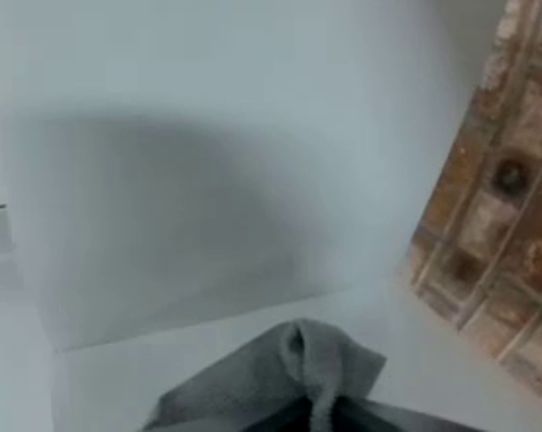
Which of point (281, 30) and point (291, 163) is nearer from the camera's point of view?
point (281, 30)

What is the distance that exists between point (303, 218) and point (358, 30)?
0.096 meters

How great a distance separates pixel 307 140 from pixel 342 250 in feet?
0.270

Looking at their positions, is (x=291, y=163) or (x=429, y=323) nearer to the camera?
(x=291, y=163)

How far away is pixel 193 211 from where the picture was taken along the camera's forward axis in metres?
0.130

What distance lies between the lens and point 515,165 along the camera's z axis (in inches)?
7.87

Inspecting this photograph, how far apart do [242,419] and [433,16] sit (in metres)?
0.195

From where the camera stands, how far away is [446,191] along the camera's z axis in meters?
0.263

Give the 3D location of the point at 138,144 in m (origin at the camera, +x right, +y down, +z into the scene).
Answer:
(-0.049, -0.026, 0.107)

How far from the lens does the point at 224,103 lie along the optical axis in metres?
0.112

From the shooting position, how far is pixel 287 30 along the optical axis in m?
0.106

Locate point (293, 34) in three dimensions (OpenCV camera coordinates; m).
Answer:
(0.007, -0.071, 0.107)

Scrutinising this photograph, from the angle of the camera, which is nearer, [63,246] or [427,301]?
[63,246]

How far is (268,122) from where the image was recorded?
4.86 inches

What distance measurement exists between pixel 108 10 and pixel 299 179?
0.102m

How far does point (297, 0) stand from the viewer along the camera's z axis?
100 mm

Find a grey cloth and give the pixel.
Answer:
(289, 374)

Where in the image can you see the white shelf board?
(112, 366)

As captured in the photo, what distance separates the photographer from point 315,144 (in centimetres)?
13.8
